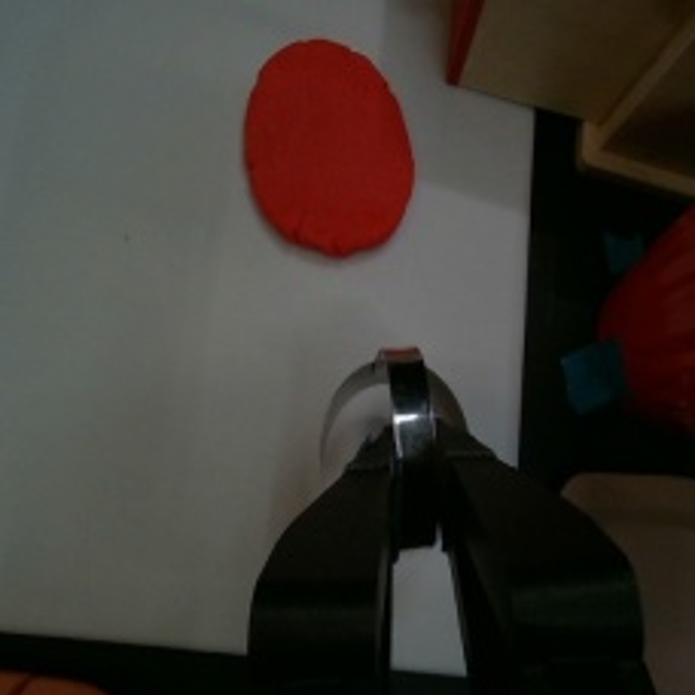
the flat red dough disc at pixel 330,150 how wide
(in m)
0.076m or so.
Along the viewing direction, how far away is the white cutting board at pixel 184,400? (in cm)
Roughly 20.8cm.
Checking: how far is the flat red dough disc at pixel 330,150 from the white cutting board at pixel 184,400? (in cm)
Approximately 10.7cm.
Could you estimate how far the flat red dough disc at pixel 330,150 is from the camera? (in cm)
It's 22.0cm away.
